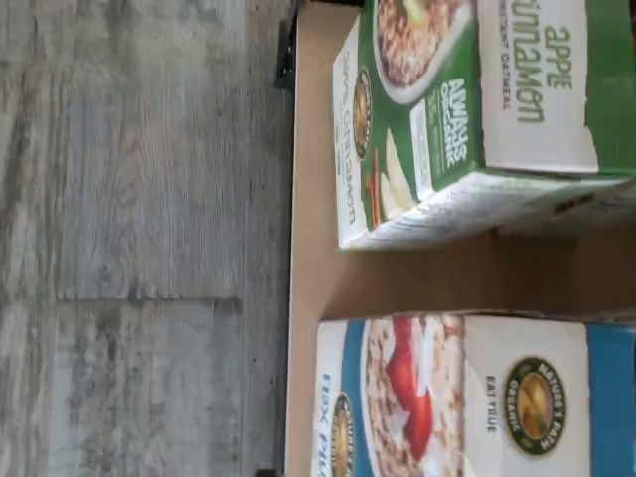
please estimate depth for the green box at pixel [467, 108] 200 mm.
Would you say point [230, 31] is behind point [88, 431], depth-wise, from the camera's view? Answer yes or no. Yes.
Point [103, 159] farther than point [464, 331] by? 270 mm.
Which sits further from the lens, point [129, 176] or point [580, 153]? Point [129, 176].
Report the depth value at point [259, 340]. 454 mm.
how far point [129, 176] from the green box at pixel [467, 108] 323 mm.
In three-dimensional space, how far apart are point [464, 331] and point [580, 153]? 74 mm.
